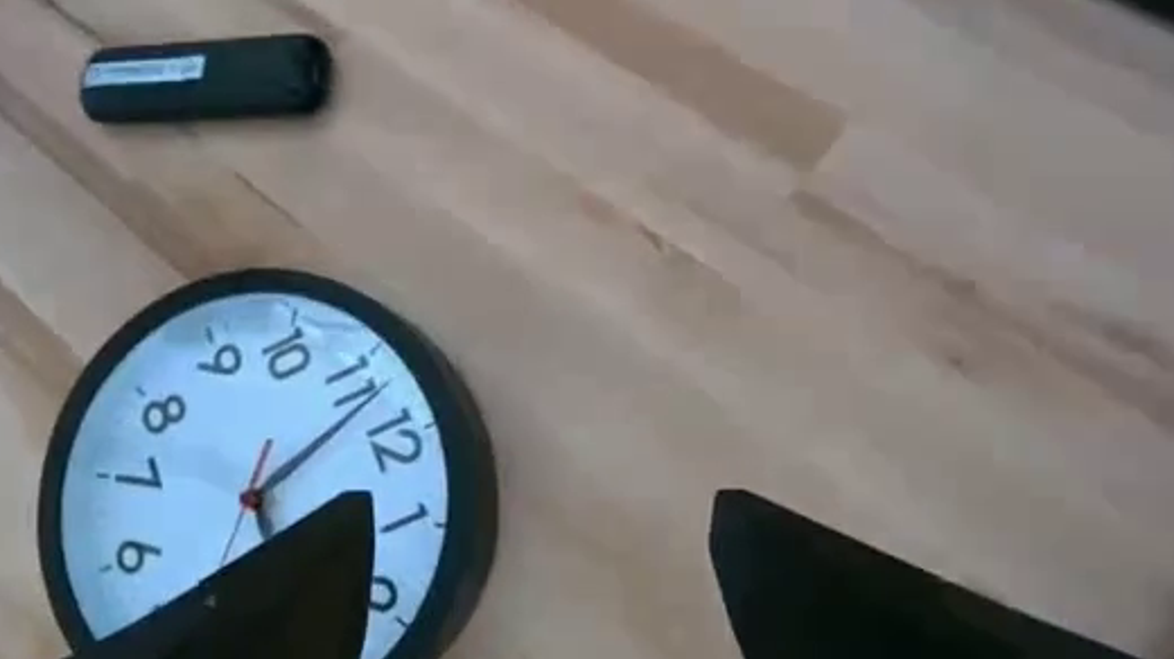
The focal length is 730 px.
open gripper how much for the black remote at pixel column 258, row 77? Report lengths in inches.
The width across the black remote at pixel column 258, row 77 works out to 1.5 inches.

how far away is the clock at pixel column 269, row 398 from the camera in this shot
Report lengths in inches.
Looking through the camera, the clock at pixel column 269, row 398 is about 13.0 inches away.

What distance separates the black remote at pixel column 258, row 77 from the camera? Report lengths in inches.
The estimated depth of the black remote at pixel column 258, row 77 from the camera is 14.3 inches.

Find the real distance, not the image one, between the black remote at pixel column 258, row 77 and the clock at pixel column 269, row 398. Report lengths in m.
The segment joining the black remote at pixel column 258, row 77 and the clock at pixel column 269, row 398 has a length of 0.165 metres.

